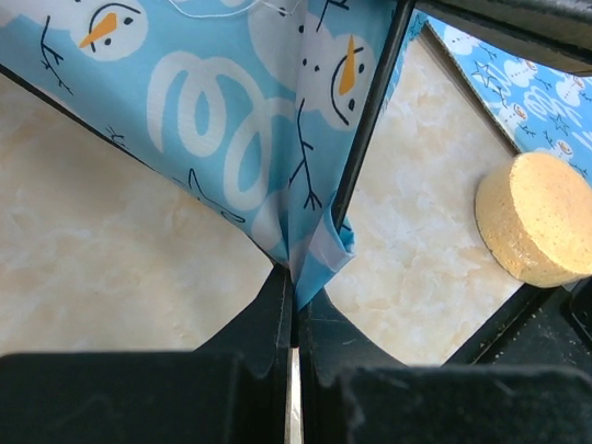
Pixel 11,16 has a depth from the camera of 11.6 cm.
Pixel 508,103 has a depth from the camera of 40.5 cm.
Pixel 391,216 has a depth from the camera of 31.7 cm.
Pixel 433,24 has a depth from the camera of 40.6 cm.
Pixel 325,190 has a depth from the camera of 10.7 cm.
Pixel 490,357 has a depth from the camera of 29.9 cm.
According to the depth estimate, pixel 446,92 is 40.2 cm from the camera.
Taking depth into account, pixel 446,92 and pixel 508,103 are 6.1 cm apart.
